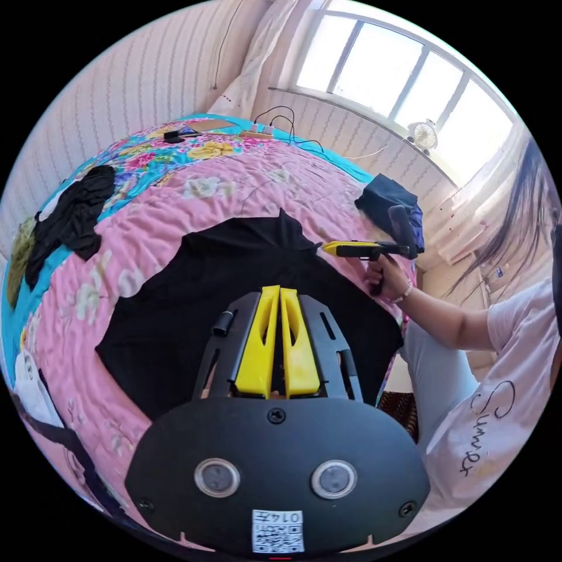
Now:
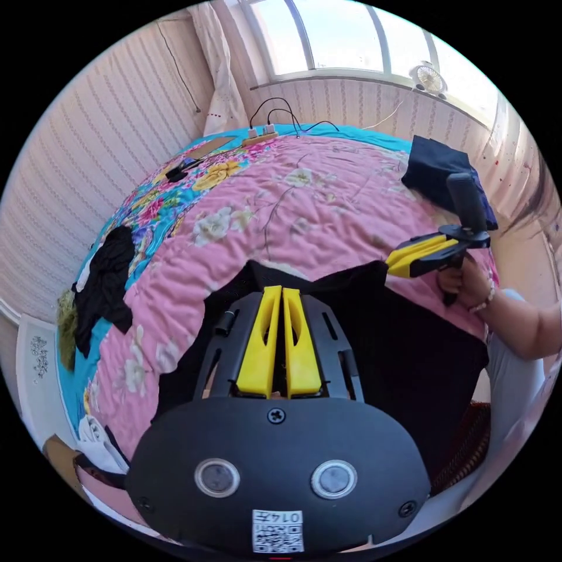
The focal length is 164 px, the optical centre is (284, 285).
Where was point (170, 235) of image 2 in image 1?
[156, 185]
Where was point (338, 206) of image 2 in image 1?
[301, 204]
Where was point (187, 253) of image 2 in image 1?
[172, 201]
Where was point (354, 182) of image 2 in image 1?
[318, 193]
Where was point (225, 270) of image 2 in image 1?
[204, 221]
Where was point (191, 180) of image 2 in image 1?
[186, 146]
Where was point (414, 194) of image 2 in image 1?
[360, 212]
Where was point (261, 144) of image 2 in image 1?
[257, 140]
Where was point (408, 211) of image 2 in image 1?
[351, 221]
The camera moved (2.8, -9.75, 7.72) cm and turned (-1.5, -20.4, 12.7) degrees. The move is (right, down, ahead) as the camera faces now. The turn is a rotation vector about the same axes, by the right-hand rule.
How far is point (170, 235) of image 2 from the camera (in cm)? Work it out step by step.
In image 1: (156, 185)
Lens distortion: too large to triangulate
Estimated depth ≈ 41.6 cm
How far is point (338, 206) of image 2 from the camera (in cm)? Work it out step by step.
In image 1: (301, 204)
Lens distortion: too large to triangulate
Estimated depth ≈ 31.8 cm
